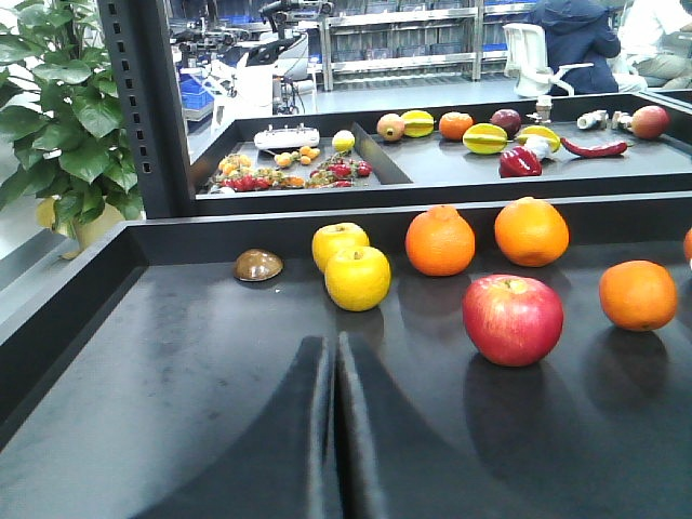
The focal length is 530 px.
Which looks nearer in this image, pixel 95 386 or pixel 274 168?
pixel 95 386

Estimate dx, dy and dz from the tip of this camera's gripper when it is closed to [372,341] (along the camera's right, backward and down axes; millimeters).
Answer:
(43, -494, 87)

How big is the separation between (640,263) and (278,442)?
624 millimetres

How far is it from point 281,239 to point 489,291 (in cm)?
37.1

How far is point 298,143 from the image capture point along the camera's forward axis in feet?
4.621

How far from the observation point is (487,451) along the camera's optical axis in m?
0.454

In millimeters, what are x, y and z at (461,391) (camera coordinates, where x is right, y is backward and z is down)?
(122, -524, 149)

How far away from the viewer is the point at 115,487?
44.1cm

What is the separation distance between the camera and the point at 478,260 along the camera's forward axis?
2.606 feet

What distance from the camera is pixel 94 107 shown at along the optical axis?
6.574 ft

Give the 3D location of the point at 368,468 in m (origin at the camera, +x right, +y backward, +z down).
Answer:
(0.004, -0.070, 0.030)

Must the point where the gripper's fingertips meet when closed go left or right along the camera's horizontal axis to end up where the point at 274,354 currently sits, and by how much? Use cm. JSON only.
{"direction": "left", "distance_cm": 6.8}

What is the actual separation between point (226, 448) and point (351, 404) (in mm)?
429

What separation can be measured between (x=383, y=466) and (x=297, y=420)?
0.67 inches

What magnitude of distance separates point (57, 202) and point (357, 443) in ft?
7.691

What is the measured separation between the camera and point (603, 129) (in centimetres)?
145.6

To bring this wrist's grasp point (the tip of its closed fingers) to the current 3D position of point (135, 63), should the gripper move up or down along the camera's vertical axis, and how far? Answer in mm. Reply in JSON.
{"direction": "up", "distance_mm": 281}

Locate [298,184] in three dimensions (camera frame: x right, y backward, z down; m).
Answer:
(-0.076, -1.140, -0.115)

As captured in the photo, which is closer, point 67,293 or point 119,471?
point 119,471

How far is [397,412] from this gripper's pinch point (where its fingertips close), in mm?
37

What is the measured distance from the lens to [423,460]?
0.235ft

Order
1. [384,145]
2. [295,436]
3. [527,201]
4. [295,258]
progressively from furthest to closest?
[384,145] > [295,258] > [527,201] > [295,436]

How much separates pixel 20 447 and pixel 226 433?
18.5cm

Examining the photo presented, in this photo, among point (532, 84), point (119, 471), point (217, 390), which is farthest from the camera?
point (532, 84)

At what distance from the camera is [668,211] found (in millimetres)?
801

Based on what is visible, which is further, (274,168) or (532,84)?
(532,84)

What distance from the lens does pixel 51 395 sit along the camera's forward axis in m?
0.554
